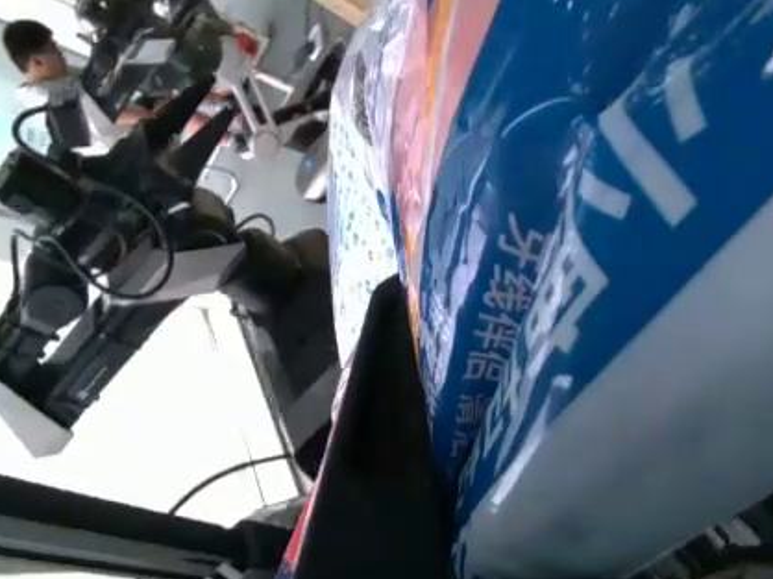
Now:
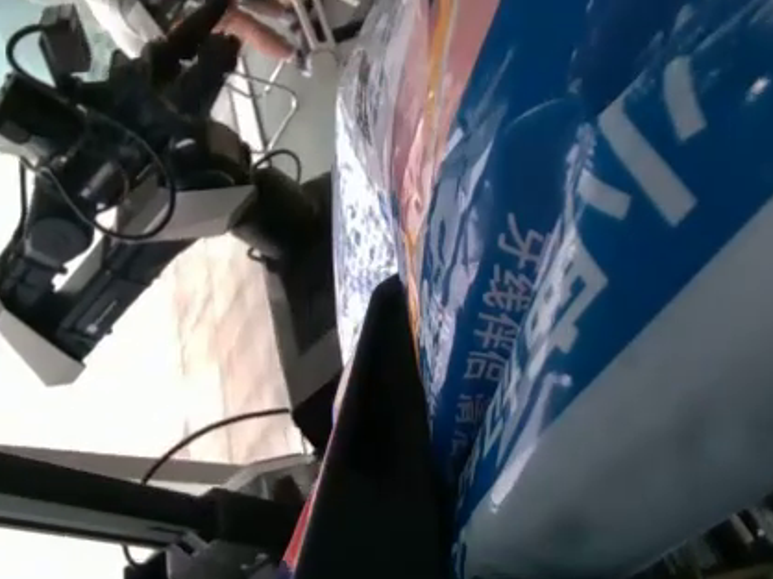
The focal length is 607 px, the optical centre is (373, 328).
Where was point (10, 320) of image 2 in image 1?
[1, 391]
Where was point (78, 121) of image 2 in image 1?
[77, 192]
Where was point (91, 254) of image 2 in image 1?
[82, 321]
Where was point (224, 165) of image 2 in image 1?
[215, 225]
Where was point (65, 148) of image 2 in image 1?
[64, 218]
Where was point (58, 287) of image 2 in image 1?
[47, 358]
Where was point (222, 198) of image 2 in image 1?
[215, 256]
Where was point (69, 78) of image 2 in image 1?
[71, 153]
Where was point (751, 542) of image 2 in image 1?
[722, 549]
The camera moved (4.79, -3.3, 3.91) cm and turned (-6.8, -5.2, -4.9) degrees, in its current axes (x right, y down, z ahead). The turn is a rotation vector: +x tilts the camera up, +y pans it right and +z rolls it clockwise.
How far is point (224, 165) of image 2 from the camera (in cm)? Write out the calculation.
Match in image 1: (215, 225)
Lens distortion: small
Corrected for the turn = (215, 225) rotated by (6.8, 5.2, 4.9) degrees = (281, 141)
Shift in x = 281 - 224 = 57 px
Pixels from centre = 281 - 373 = -92 px
Depth = (focal length × move right - pixels from centre × move ahead) / shift = (607 × 4.79 - (-92) × 3.91) / 57 = (2907.53 - (-359.72)) / 57 = 3267.25 / 57 = 57.3 cm
